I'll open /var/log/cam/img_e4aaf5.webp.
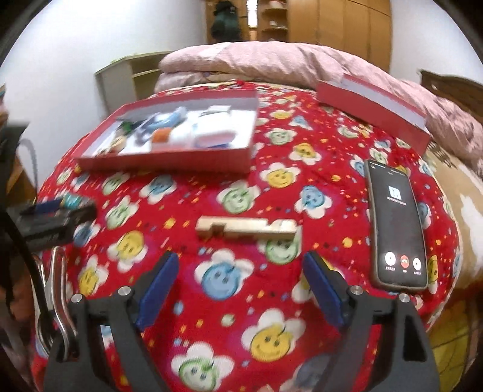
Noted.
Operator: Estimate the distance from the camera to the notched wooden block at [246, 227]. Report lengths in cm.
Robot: 14.0 cm
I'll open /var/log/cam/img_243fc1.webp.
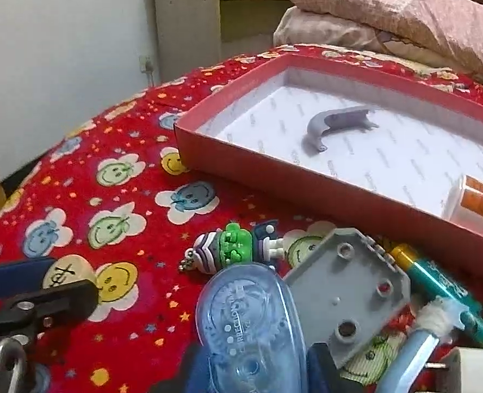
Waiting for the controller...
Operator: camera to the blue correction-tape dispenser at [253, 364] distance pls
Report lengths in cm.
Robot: 11.2 cm
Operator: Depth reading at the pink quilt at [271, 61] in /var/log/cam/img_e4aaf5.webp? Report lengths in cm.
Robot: 58.5 cm
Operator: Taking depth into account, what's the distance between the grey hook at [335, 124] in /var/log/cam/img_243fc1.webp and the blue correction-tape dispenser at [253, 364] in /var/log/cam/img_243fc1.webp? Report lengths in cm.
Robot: 19.4 cm
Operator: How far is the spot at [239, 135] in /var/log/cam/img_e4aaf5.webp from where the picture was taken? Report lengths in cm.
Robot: 23.3 cm
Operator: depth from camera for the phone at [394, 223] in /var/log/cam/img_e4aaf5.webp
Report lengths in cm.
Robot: 14.1 cm
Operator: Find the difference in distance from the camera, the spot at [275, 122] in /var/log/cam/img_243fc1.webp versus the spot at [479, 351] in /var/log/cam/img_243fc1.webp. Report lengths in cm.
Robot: 17.4 cm
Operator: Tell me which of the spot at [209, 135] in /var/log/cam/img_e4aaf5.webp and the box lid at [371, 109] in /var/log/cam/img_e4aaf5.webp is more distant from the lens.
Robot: The box lid at [371, 109] in /var/log/cam/img_e4aaf5.webp
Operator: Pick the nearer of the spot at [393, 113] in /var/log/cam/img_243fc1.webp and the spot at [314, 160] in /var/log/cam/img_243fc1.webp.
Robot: The spot at [314, 160] in /var/log/cam/img_243fc1.webp
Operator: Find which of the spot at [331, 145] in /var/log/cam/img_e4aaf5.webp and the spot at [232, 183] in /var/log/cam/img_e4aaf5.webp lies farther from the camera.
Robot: The spot at [331, 145] in /var/log/cam/img_e4aaf5.webp
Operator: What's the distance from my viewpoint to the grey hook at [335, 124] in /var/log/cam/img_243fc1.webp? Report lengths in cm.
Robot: 24.9 cm
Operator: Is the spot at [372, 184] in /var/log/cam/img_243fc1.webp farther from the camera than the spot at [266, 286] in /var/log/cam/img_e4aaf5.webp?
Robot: Yes
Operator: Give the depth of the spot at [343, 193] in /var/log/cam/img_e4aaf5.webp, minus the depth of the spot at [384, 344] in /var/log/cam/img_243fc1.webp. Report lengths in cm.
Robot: 3.8 cm
